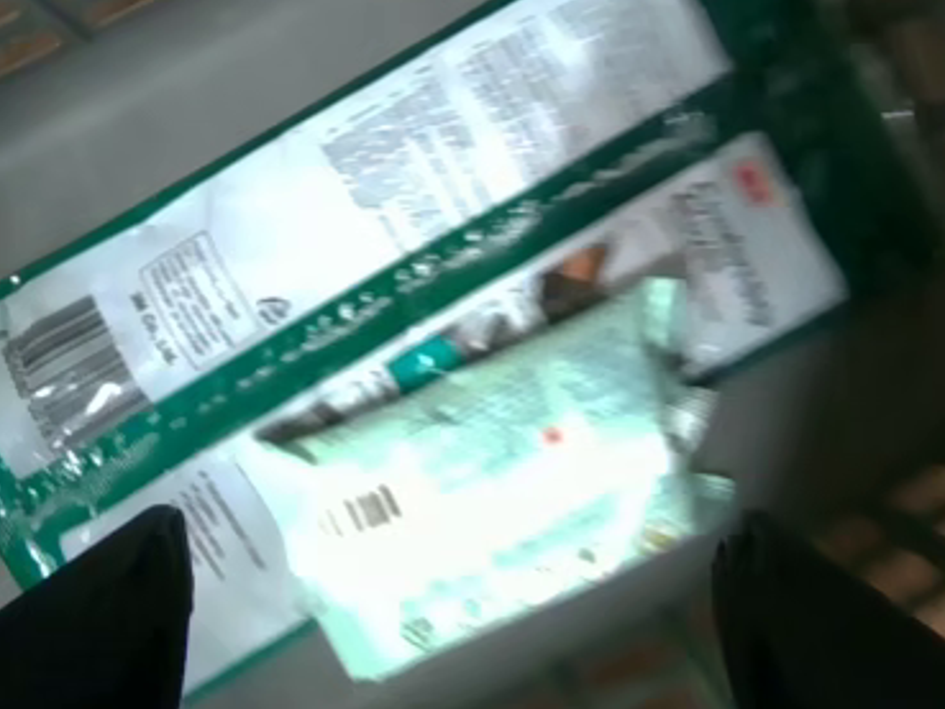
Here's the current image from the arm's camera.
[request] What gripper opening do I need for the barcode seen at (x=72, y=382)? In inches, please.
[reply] ~1.2 in
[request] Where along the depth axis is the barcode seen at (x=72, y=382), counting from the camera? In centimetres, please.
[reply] ~24.0 cm
